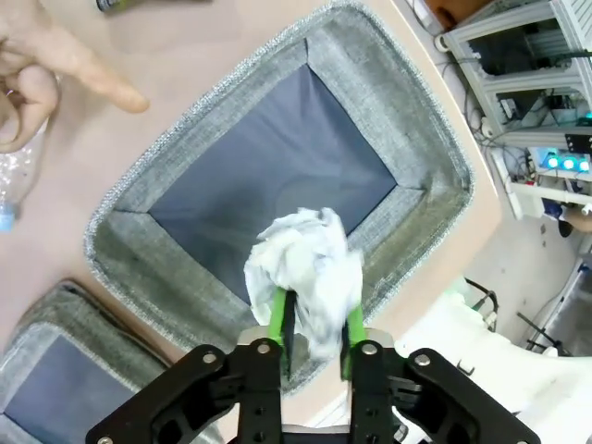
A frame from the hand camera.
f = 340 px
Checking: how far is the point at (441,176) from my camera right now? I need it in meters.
0.328 m.

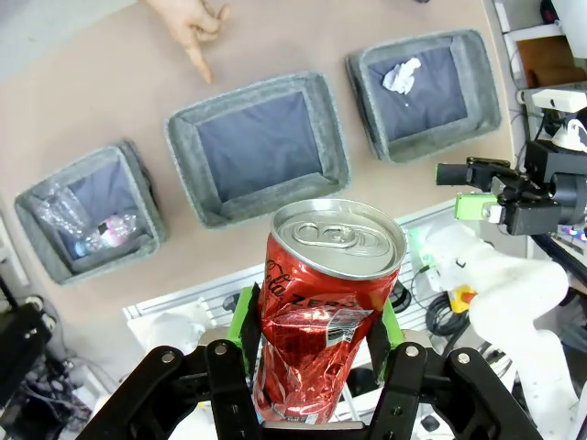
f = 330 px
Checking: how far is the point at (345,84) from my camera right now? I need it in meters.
0.595 m.

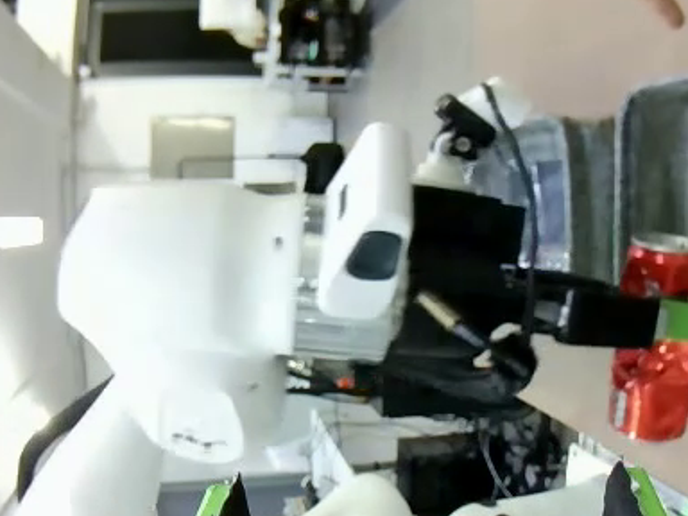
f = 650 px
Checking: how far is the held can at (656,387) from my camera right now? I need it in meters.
0.358 m.

